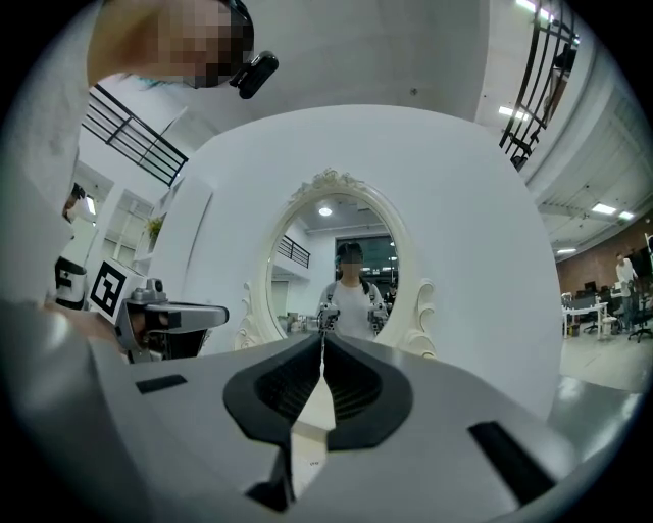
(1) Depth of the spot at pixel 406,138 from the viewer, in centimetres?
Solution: Roughly 54.1 cm
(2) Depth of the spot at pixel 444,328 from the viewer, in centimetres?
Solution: Roughly 31.8 cm
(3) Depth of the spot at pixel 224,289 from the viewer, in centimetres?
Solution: Roughly 62.6 cm
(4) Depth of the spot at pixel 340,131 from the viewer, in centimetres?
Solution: Roughly 68.1 cm
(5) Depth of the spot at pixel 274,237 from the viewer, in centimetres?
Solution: Roughly 58.6 cm
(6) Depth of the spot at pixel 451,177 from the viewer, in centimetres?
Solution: Roughly 43.7 cm
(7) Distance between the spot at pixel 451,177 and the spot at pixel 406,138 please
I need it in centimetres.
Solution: Roughly 28.0 cm
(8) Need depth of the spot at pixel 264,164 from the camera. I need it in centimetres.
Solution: Roughly 81.2 cm
